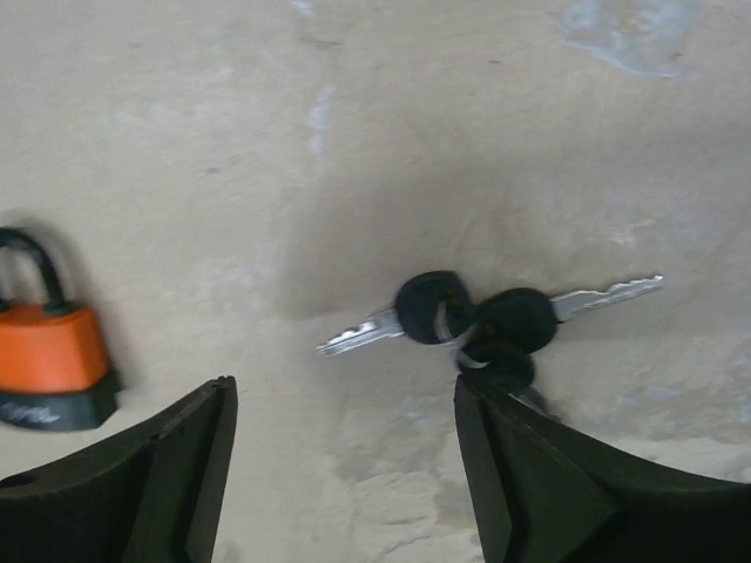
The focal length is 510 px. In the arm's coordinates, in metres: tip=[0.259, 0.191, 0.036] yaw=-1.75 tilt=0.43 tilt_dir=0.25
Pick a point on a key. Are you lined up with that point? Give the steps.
Key: pixel (433, 313)
Spot straight below the gripper: (362, 335)
Offset right in the picture ≈ 0.024 m
Offset up in the picture ≈ 0.014 m
Picture right, in the arm's axes = (cos(yaw), sin(yaw)) = (cos(-1.75), sin(-1.75)) = (-0.178, -0.984)
Picture up, in the arm's axes = (-sin(yaw), cos(yaw)) = (0.984, -0.178)
Move = offset right * picture right + offset up * picture up = 0.024 * (-0.178, -0.984) + 0.014 * (0.984, -0.178) = (0.010, -0.026) m
Target = tip + move = (0.259, 0.191) + (0.010, -0.026) = (0.269, 0.165) m
Length of the move = sqrt(0.010^2 + (-0.026)^2) = 0.028 m
Lined up (within 0.02 m)? 0.028 >= 0.02, so no
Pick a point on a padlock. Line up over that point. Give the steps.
Padlock: pixel (49, 378)
Spot straight below the gripper: (362, 335)
Offset right in the picture ≈ -0.105 m
Offset up in the picture ≈ -0.015 m
Picture right, in the arm's axes = (cos(yaw), sin(yaw)) = (cos(-1.75), sin(-1.75)) = (-0.178, -0.984)
Picture up, in the arm's axes = (-sin(yaw), cos(yaw)) = (0.984, -0.178)
Move = offset right * picture right + offset up * picture up = -0.105 * (-0.178, -0.984) + (-0.015) * (0.984, -0.178) = (0.004, 0.106) m
Target = tip + move = (0.259, 0.191) + (0.004, 0.106) = (0.263, 0.297) m
Length of the move = sqrt(0.004^2 + 0.106^2) = 0.106 m
Lined up already (within 0.02 m)? 0.106 >= 0.02, so no
